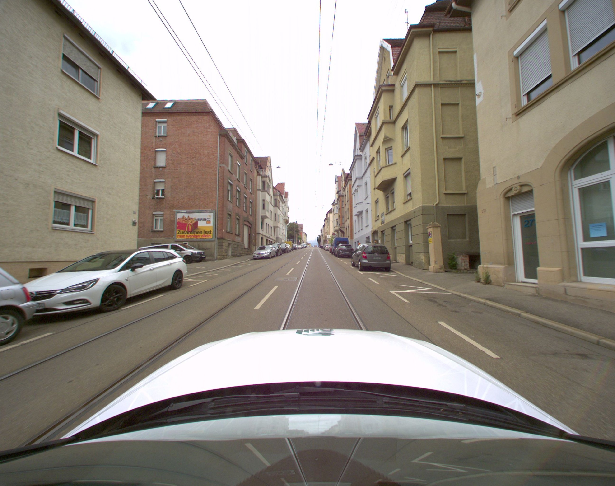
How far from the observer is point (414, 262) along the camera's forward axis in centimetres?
1388

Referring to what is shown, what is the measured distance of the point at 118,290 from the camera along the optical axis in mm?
5647

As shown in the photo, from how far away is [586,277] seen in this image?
542cm

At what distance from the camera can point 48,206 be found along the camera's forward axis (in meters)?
7.70

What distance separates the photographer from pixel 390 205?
60.0 ft

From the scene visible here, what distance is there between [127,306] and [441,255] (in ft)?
41.6

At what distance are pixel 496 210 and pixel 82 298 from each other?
1170cm

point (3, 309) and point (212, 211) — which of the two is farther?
point (212, 211)

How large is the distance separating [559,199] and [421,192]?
24.7 ft

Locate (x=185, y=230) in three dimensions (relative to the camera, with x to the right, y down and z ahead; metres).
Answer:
(-12.28, -1.04, 22.34)

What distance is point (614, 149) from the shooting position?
509 cm

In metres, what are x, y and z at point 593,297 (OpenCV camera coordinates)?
(6.07, 1.20, 4.96)

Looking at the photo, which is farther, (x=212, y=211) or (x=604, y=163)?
(x=212, y=211)

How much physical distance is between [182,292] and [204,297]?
1.32 meters

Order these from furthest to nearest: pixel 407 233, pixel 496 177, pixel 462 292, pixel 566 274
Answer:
pixel 407 233 → pixel 496 177 → pixel 462 292 → pixel 566 274

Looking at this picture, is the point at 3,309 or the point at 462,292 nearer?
the point at 3,309

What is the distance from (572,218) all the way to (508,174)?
85.5 inches

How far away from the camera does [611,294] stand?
4.65 m

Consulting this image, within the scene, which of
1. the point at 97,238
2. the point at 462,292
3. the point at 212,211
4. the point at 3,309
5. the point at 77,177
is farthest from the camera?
the point at 212,211

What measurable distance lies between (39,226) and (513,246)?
15281 mm

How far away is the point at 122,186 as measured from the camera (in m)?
10.7

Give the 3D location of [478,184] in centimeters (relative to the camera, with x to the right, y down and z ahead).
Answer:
(615, -206, 847)

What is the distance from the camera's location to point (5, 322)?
3688 millimetres
